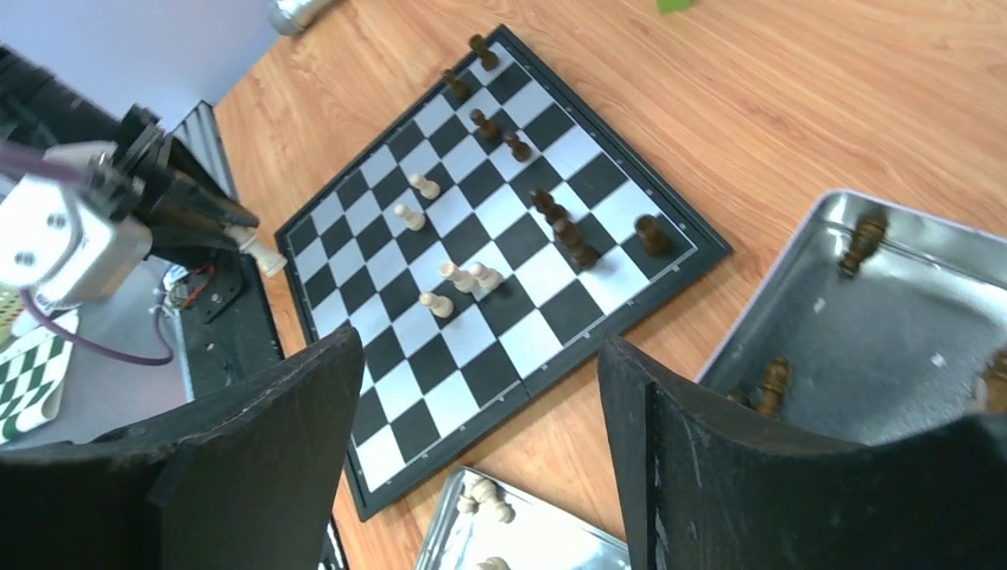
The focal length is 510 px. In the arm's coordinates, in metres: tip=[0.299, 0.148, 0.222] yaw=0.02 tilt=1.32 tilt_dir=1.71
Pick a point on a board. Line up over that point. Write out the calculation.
Board: pixel (456, 371)
Spot straight below the gripper: (633, 431)
Gap right in the picture ≈ -0.120 m
Gap up in the picture ≈ 0.048 m
Picture right, in the arm's axes = (cos(yaw), sin(yaw)) = (cos(0.02), sin(0.02)) = (1.000, 0.020)
Picture up, in the arm's axes = (-sin(yaw), cos(yaw)) = (-0.020, 1.000)
Move = gap right × picture right + gap up × picture up = -0.120 × (1.000, 0.020) + 0.048 × (-0.020, 1.000) = (-0.121, 0.046) m
New position = tip + move = (0.299, 0.148) + (-0.121, 0.046) = (0.178, 0.194) m
Distance to move = √((-0.121)² + 0.046²) = 0.129 m
Lined up already (within 0.02 m)? 0.129 ≥ 0.02, so no
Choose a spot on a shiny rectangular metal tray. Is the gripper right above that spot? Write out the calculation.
Shiny rectangular metal tray: pixel (550, 540)
Spot straight below the gripper: (633, 431)
Gap right in the picture ≈ -0.059 m
Gap up in the picture ≈ -0.063 m
Picture right, in the arm's axes = (cos(yaw), sin(yaw)) = (cos(0.02), sin(0.02)) = (1.000, 0.020)
Picture up, in the arm's axes = (-sin(yaw), cos(yaw)) = (-0.020, 1.000)
Move = gap right × picture right + gap up × picture up = -0.059 × (1.000, 0.020) + (-0.063) × (-0.020, 1.000) = (-0.058, -0.064) m
New position = tip + move = (0.299, 0.148) + (-0.058, -0.064) = (0.241, 0.084) m
Distance to move = √((-0.058)² + (-0.064)²) = 0.086 m
Lined up (within 0.02 m)? 0.086 ≥ 0.02, so no
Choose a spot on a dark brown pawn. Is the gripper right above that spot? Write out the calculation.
Dark brown pawn: pixel (476, 42)
Spot straight below the gripper: (633, 431)
Gap right in the picture ≈ -0.089 m
Gap up in the picture ≈ 0.329 m
Picture right, in the arm's axes = (cos(yaw), sin(yaw)) = (cos(0.02), sin(0.02)) = (1.000, 0.020)
Picture up, in the arm's axes = (-sin(yaw), cos(yaw)) = (-0.020, 1.000)
Move = gap right × picture right + gap up × picture up = -0.089 × (1.000, 0.020) + 0.329 × (-0.020, 1.000) = (-0.096, 0.327) m
New position = tip + move = (0.299, 0.148) + (-0.096, 0.327) = (0.203, 0.475) m
Distance to move = √((-0.096)² + 0.327²) = 0.341 m
Lined up (within 0.02 m)? 0.341 ≥ 0.02, so no
